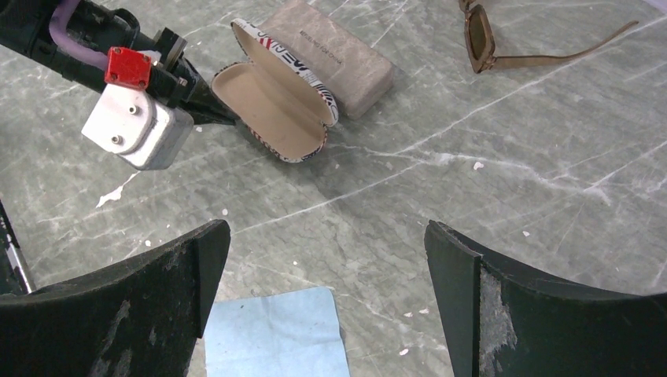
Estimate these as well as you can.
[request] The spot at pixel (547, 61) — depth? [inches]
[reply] 13.6in
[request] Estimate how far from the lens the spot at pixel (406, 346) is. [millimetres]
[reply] 301mm
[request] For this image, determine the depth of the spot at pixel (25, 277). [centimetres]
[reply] 39.1cm
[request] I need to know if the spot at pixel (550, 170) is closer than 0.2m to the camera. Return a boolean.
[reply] false
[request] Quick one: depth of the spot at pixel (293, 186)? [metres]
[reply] 0.365m
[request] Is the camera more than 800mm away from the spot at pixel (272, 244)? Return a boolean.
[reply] false
